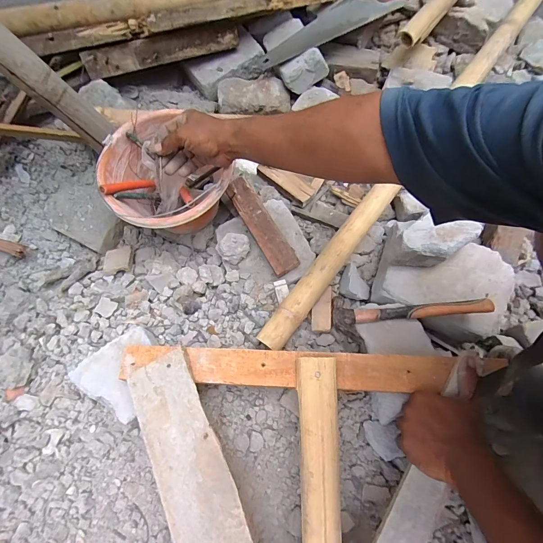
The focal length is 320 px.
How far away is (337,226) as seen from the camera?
2.540ft

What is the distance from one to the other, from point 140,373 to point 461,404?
0.474 metres

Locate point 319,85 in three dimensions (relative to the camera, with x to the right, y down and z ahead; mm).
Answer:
(130, -505, 873)

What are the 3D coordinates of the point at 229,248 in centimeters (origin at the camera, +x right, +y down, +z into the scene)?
(-8.8, -4.9, 67.3)

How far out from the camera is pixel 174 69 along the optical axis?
3.074ft

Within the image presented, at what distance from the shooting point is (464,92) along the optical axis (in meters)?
0.300

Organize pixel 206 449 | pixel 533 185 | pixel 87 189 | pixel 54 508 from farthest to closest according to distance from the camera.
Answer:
pixel 87 189
pixel 54 508
pixel 206 449
pixel 533 185

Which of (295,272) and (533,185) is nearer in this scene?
(533,185)

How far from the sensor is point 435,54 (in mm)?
903

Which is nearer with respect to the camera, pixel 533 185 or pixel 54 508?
pixel 533 185

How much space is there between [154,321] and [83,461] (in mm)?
268

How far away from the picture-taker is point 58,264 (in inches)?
29.78

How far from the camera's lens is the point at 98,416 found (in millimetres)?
593

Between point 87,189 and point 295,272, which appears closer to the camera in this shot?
point 295,272

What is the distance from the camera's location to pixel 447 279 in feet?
2.110

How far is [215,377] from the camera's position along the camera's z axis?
520 millimetres

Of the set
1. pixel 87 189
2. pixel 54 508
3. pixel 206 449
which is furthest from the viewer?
pixel 87 189

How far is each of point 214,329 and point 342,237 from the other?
322 millimetres

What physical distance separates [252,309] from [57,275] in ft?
1.481

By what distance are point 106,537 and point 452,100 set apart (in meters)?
0.767

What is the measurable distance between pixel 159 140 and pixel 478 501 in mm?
662

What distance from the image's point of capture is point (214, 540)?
16.79 inches

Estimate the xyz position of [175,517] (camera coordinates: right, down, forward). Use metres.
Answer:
(-0.132, 0.336, 0.440)
